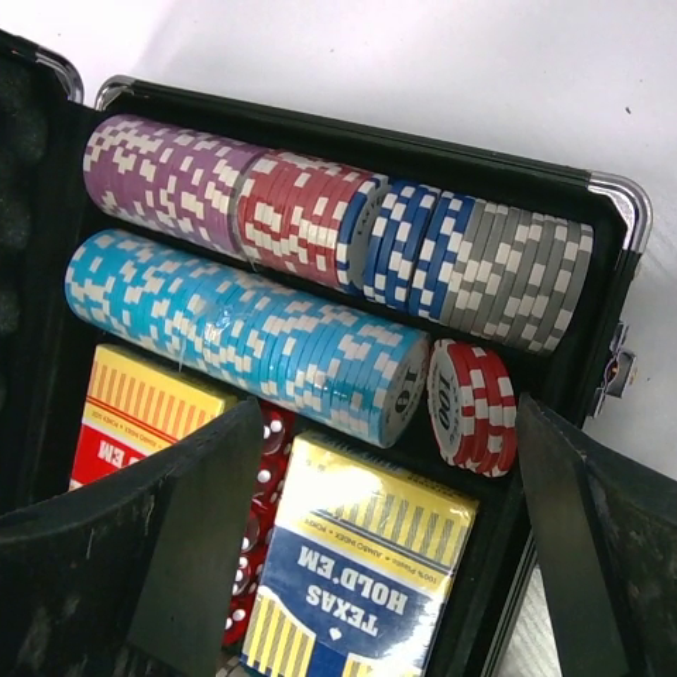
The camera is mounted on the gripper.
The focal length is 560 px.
- What's the range from the camera to the poker chip @ 264,337, in inches?
- About 7.0 in from the camera.
- How wide should I open the fingers to get around the poker chip @ 264,337, in inches?
- Somewhere near 1.5 in.
- How far does the case lie from the point of view of this shot, in inches?
- Roughly 7.9 in from the viewpoint.
